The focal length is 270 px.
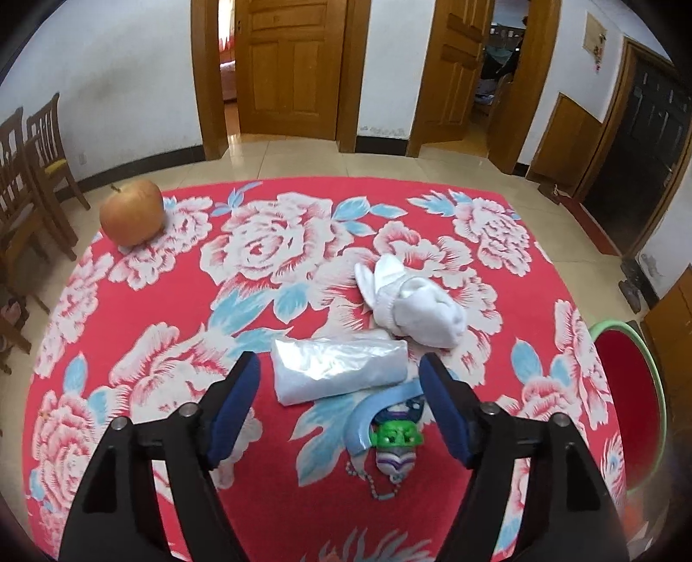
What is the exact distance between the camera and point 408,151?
5.227 feet

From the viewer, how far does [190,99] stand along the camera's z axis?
3.577 ft

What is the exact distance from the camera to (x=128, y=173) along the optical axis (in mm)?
1331

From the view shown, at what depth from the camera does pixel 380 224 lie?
24.5cm

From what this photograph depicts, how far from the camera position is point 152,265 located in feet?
0.641

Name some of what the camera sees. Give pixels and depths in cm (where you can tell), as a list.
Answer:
- white rolled sock (415, 305): 12.7 cm
- green-faced toy keychain (398, 445): 11.3 cm
- clear plastic tissue pack (340, 370)
- red flowered tablecloth (182, 329): 16.1 cm
- apple (133, 212): 17.7 cm

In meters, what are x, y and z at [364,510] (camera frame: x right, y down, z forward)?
(0.011, 0.118, 0.103)

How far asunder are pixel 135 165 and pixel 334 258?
79.19 inches

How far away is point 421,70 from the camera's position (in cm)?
114.0

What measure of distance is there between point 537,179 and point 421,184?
234.6 cm

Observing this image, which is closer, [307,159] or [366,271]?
[366,271]

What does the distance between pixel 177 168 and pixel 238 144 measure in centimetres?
47.5

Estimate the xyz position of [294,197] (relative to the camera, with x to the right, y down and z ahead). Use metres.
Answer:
(-0.050, -0.092, 0.264)

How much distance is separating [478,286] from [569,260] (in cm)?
154.9

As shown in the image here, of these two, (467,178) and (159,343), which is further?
(467,178)

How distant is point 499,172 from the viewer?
173.9cm

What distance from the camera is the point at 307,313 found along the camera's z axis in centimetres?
17.9

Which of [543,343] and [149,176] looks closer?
[543,343]
